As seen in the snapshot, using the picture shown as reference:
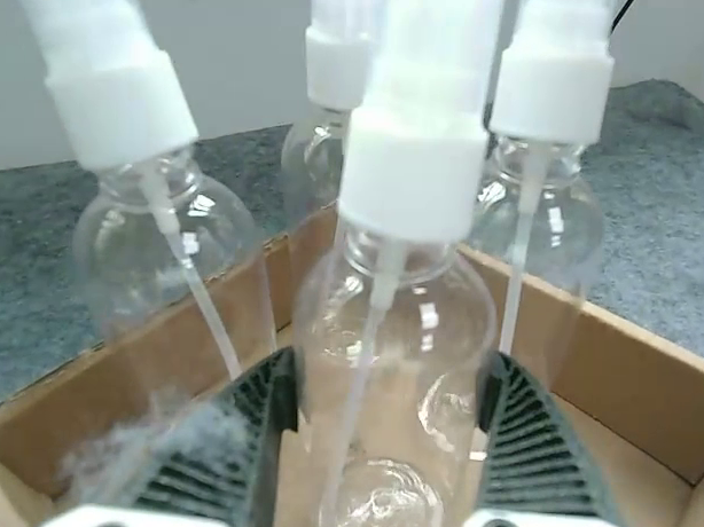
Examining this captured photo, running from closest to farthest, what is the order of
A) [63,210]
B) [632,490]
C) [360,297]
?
[360,297], [632,490], [63,210]

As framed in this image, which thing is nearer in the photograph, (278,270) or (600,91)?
(600,91)

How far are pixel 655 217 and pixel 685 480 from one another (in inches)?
6.10

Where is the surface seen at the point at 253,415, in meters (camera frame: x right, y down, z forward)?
(-0.018, 0.028, 0.097)

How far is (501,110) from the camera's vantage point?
104 millimetres

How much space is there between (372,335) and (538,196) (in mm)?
49

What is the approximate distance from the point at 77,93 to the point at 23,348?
0.502 ft

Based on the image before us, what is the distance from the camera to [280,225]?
26.4cm

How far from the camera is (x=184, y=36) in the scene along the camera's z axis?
0.296 meters

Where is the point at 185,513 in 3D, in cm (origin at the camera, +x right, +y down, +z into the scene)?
(-2.4, 3.6, 7.5)

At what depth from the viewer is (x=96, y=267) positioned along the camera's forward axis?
0.363 feet

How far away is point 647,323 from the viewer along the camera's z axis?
0.214 meters

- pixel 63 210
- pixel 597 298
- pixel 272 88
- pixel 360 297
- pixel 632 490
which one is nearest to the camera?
pixel 360 297

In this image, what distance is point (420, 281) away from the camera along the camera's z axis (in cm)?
8.8

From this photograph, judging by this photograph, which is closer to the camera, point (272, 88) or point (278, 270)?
point (278, 270)

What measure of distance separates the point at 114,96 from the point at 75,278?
17.0 cm

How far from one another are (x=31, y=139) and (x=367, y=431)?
29.5 cm

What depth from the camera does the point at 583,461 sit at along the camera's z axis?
86 millimetres

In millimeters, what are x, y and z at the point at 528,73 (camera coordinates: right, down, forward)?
(33, -36, 97)

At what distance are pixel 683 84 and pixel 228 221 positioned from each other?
44.5 cm

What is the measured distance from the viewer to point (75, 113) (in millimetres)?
92

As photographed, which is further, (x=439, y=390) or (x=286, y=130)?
(x=286, y=130)

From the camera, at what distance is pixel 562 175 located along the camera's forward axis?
0.108 metres
